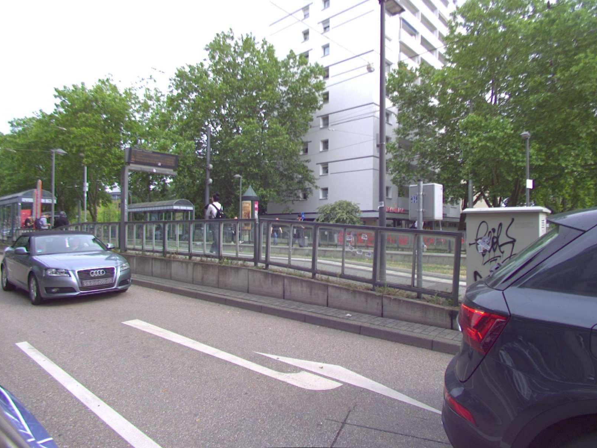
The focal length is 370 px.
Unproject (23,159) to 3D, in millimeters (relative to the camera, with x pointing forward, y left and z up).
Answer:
(49287, 35563, 8044)

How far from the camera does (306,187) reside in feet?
149

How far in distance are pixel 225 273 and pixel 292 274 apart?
1807 mm

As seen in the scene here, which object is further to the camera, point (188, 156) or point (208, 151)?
point (208, 151)

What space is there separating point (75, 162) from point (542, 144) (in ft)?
159

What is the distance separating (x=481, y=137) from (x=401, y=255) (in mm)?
14226

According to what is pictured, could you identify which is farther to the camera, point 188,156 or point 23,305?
point 188,156

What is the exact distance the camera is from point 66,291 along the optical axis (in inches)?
292

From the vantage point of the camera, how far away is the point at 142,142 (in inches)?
1618

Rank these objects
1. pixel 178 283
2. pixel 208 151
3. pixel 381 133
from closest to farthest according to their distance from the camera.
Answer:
pixel 381 133
pixel 178 283
pixel 208 151

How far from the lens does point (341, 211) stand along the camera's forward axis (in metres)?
34.1

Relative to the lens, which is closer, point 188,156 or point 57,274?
point 57,274

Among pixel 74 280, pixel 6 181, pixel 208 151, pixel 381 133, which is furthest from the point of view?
pixel 6 181

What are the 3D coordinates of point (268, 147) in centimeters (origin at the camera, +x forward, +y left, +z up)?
(3642, 287, 724)

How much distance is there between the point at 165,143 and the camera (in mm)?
35399

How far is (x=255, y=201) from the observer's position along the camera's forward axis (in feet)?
108

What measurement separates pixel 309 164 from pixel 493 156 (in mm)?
23625

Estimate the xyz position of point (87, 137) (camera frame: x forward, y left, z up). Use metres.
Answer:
(39.12, 21.69, 8.72)

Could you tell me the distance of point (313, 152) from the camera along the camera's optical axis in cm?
4470

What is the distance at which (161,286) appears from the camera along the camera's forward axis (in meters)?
8.68

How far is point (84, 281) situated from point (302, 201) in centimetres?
3920

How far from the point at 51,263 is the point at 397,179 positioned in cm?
3089

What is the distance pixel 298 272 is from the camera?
21.5ft
